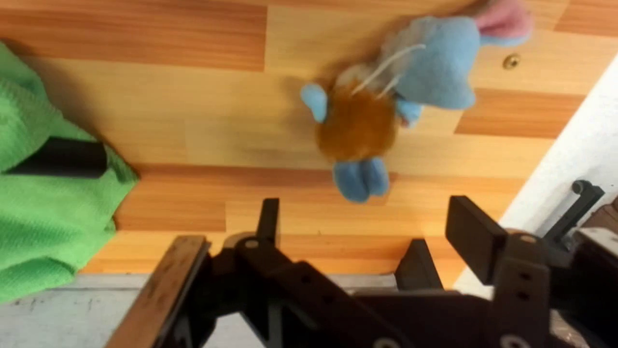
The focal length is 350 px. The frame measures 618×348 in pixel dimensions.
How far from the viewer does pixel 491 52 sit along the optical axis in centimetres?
16.9

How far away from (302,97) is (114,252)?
0.587ft

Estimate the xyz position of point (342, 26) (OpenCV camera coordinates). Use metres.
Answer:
(0.015, -0.065, 0.157)

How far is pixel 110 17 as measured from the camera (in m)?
0.15

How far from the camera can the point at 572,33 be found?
0.540 ft

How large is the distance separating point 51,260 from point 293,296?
0.760ft

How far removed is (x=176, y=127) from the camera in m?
0.18

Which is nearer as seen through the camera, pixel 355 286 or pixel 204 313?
pixel 204 313

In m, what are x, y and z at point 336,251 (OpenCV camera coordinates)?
(0.021, 0.058, 0.264)

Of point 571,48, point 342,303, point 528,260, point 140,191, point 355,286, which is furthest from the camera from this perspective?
point 355,286

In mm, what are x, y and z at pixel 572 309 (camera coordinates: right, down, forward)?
(84, 43, 113)

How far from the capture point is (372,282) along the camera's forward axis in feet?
0.93

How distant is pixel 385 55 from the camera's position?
0.16 m

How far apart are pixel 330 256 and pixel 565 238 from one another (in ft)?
4.03

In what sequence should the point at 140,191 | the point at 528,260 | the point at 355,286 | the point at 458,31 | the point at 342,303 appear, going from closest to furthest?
the point at 342,303, the point at 528,260, the point at 458,31, the point at 140,191, the point at 355,286

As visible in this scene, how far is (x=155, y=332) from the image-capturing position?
79 mm

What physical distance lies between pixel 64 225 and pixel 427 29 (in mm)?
222

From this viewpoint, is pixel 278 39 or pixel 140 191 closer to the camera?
pixel 278 39

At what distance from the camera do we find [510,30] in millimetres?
153

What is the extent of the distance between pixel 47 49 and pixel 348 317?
0.17 meters

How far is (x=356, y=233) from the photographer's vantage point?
252mm

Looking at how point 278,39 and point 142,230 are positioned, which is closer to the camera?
point 278,39

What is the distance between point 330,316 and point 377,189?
0.11 meters
